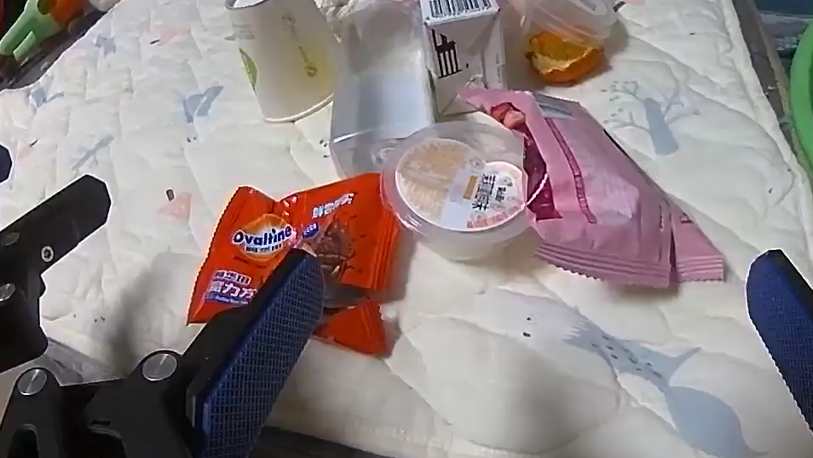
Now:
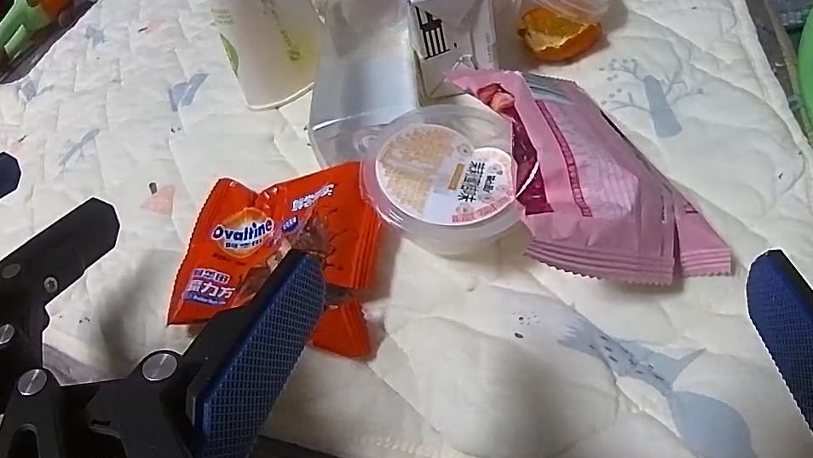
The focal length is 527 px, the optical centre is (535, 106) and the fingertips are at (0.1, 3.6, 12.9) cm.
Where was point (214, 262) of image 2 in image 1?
[235, 264]
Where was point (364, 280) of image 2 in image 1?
[381, 282]
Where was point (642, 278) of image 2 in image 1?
[643, 281]
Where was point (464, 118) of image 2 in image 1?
[476, 134]
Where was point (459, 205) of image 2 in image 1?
[474, 213]
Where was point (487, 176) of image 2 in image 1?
[498, 187]
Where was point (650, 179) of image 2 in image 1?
[649, 191]
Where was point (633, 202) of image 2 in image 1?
[634, 211]
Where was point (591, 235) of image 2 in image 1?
[595, 240]
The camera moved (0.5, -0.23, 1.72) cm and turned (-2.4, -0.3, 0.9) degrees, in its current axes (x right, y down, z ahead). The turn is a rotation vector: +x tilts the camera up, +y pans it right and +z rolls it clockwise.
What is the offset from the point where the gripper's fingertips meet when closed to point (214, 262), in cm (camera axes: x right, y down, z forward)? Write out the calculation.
In image 1: (235, 264)
Lens distortion: too large to triangulate
Estimated depth ≈ 19.8 cm
Right of the camera ≈ -14.5 cm
Down from the camera ≈ 7.0 cm
From the fingertips = (right, down, depth) − fingertips = (-14.5, 7.0, 19.8) − (0.1, 3.6, 12.9) = (-14.6, 3.4, 6.9) cm
Is that point where the fingertips would close? no
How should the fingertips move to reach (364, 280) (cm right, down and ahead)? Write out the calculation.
In image 1: (381, 282)
Lens distortion: too large to triangulate
Estimated depth ≈ 19.0 cm
Right of the camera ≈ -6.7 cm
Down from the camera ≈ 6.8 cm
From the fingertips = (right, down, depth) − fingertips = (-6.7, 6.8, 19.0) − (0.1, 3.6, 12.9) = (-6.8, 3.2, 6.1) cm
Is that point where the fingertips would close? no
